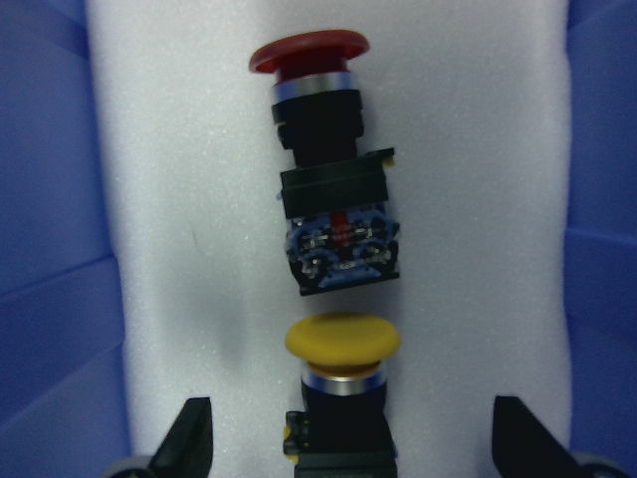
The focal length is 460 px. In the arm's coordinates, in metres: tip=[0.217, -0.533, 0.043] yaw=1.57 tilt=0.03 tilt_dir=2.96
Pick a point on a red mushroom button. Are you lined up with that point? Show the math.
Red mushroom button: pixel (309, 55)
Where the gripper would land: (356, 406)
Error right in the picture ≈ -0.013 m
Error up in the picture ≈ 0.114 m
Picture right, in the arm's axes = (cos(yaw), sin(yaw)) = (cos(1.57), sin(1.57)) = (0.001, 1.000)
Picture up, in the arm's axes = (-sin(yaw), cos(yaw)) = (-1.000, 0.001)
Move = error right × picture right + error up × picture up = -0.013 × (0.001, 1.000) + 0.114 × (-1.000, 0.001) = (-0.114, -0.013) m
Target = tip + move = (0.217, -0.533) + (-0.114, -0.013) = (0.103, -0.546) m
Distance to move = √((-0.114)² + (-0.013)²) = 0.115 m
Lined up (within 0.02 m)? 0.115 ≥ 0.02, so no
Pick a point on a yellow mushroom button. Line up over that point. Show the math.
Yellow mushroom button: pixel (343, 344)
Where the gripper would land: (356, 406)
Error right in the picture ≈ -0.004 m
Error up in the picture ≈ 0.024 m
Picture right, in the arm's axes = (cos(yaw), sin(yaw)) = (cos(1.57), sin(1.57)) = (0.001, 1.000)
Picture up, in the arm's axes = (-sin(yaw), cos(yaw)) = (-1.000, 0.001)
Move = error right × picture right + error up × picture up = -0.004 × (0.001, 1.000) + 0.024 × (-1.000, 0.001) = (-0.024, -0.004) m
Target = tip + move = (0.217, -0.533) + (-0.024, -0.004) = (0.193, -0.537) m
Distance to move = √((-0.024)² + (-0.004)²) = 0.024 m
Lined up to begin with (within 0.02 m)? 0.024 ≥ 0.02, so no
